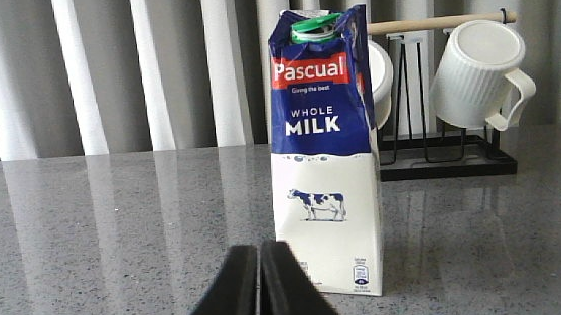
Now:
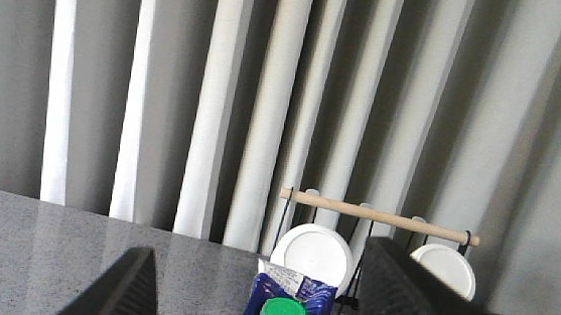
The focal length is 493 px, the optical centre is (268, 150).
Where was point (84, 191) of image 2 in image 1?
[123, 136]
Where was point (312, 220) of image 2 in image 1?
hidden
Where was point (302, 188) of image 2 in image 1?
hidden
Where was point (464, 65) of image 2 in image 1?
out of view
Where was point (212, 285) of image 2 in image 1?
[266, 165]
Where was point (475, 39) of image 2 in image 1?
out of view
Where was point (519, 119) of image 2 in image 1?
out of view
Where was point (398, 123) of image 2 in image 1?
out of view
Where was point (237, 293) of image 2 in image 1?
hidden
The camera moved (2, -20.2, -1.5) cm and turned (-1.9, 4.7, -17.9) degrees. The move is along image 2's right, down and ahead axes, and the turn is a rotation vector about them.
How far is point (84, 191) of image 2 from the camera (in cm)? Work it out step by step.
In image 1: (123, 136)
Lens distortion: small
Without the rotation = (123, 136) rotated by (1.9, -4.7, 17.9) degrees = (92, 68)
Shift in y = 68 - 191 = -123 px
Pixels from centre = 68 - 150 = -82 px
Depth = (focal length · move down - pixels from centre · move ahead) / shift = (493 · (-20.2) - (-82) · (-1.5)) / (-123) = (-9958.6 - 123) / (-123) = -10081.6 / (-123) = 82.0 cm
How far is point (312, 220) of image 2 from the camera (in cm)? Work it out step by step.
In image 1: hidden, so can't triangulate
Estimated depth ≈ 76.1 cm
